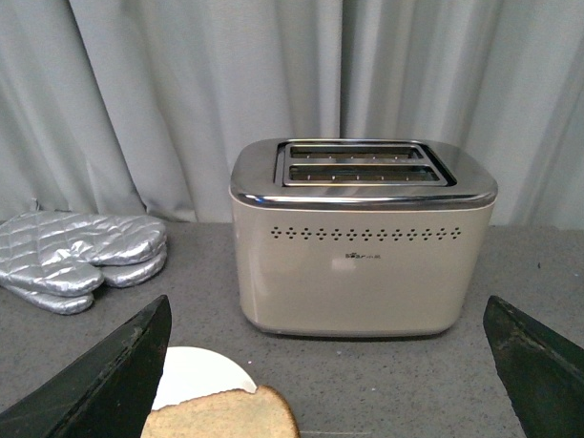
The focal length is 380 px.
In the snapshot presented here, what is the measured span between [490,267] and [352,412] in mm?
305

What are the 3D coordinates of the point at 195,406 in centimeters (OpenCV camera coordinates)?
(-8.4, 16.2, 32.6)

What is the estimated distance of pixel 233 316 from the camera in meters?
0.444

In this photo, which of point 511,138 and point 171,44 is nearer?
point 171,44

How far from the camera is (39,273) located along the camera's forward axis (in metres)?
0.459

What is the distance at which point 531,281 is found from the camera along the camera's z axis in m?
0.502

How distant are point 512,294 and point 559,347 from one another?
46.7 cm

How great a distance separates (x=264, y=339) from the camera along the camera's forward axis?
1.361 ft

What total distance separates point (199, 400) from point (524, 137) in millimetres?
547

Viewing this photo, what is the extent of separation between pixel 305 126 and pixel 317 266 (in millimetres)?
282

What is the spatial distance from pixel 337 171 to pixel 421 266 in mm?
120

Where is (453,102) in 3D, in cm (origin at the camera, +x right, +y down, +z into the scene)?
(22.8, -16.5, 53.6)

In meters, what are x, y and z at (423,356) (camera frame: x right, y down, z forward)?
(0.137, 0.144, 0.397)

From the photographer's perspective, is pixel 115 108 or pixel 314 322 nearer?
pixel 314 322

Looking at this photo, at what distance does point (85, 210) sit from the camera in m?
0.625

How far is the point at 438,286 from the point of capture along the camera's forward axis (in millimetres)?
368

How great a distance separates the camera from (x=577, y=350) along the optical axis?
77mm

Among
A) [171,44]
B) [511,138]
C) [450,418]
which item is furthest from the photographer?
[511,138]

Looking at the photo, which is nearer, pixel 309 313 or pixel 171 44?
pixel 309 313

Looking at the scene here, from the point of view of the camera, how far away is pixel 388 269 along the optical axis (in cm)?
35.4

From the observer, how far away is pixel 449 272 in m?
0.360

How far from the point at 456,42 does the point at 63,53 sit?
19.95 inches

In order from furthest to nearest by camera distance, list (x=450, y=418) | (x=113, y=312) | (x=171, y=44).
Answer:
(x=171, y=44)
(x=113, y=312)
(x=450, y=418)
